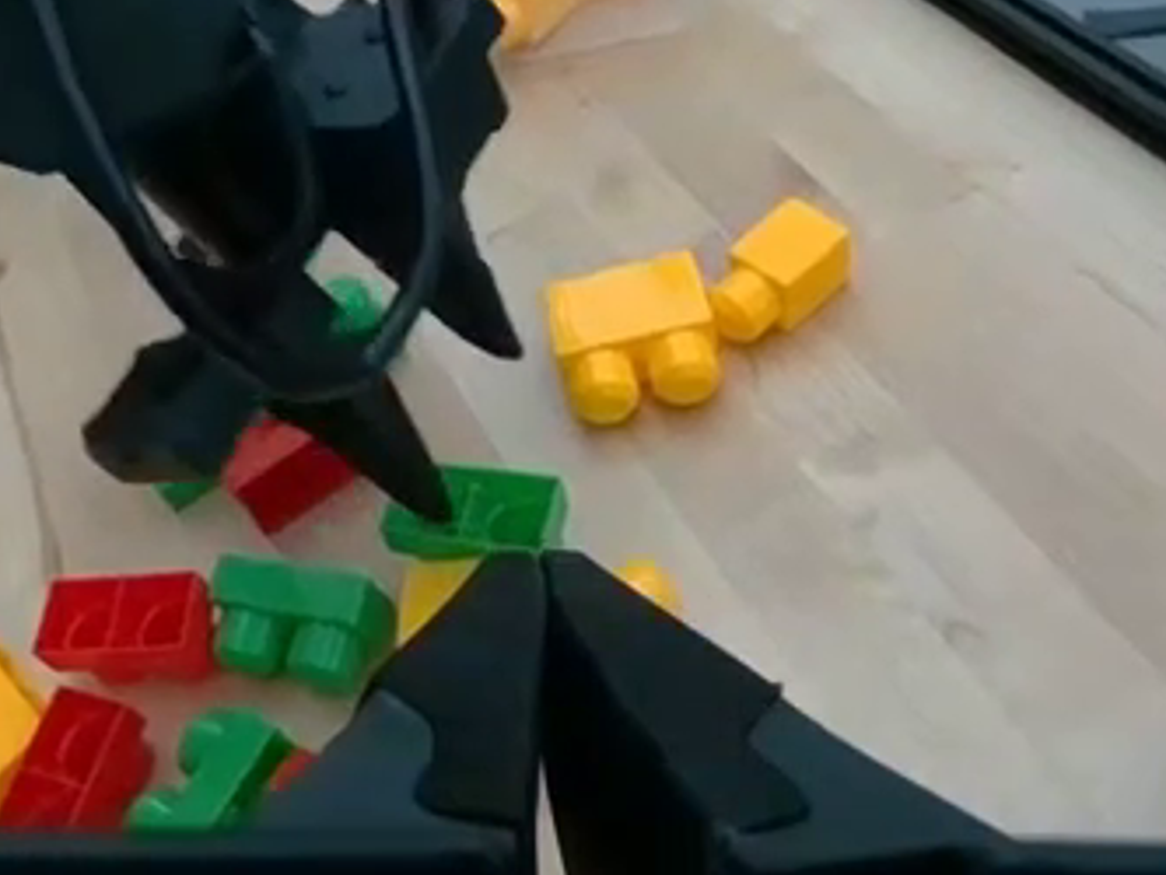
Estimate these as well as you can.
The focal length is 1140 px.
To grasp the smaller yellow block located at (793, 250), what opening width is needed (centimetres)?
4.1
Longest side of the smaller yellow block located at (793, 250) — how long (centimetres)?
6.3
